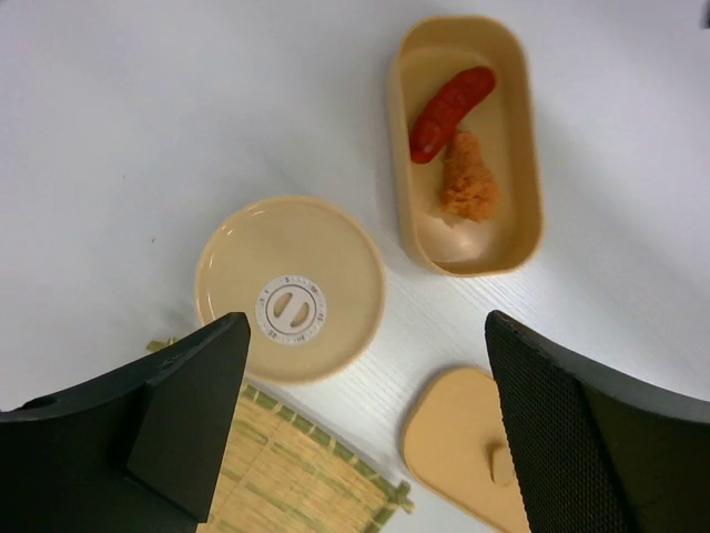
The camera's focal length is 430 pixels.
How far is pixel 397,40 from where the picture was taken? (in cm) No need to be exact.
34 centimeters
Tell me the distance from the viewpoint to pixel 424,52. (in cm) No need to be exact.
34 centimeters
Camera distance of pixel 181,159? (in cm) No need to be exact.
31 centimeters
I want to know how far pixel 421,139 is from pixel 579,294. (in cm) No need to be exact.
19 centimeters
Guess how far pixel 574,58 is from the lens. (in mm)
365 millimeters
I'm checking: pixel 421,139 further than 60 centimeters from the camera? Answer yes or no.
no
